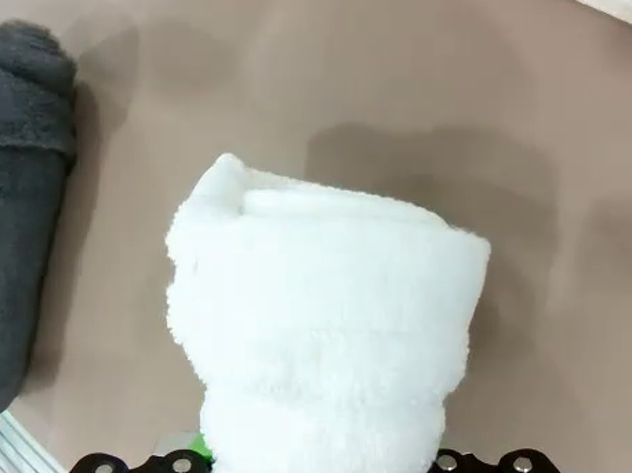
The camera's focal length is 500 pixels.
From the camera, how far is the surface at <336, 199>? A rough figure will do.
The camera is 0.10 m from the surface at <336, 199>.

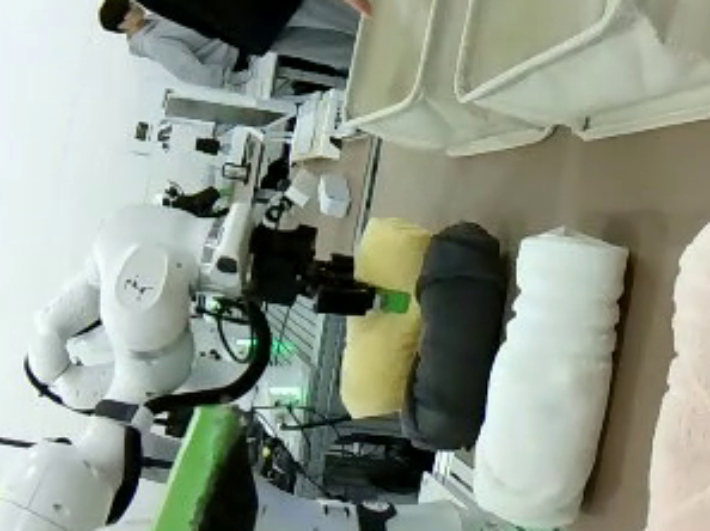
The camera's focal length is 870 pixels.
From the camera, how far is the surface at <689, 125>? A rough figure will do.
The camera is 0.56 m from the surface at <689, 125>.

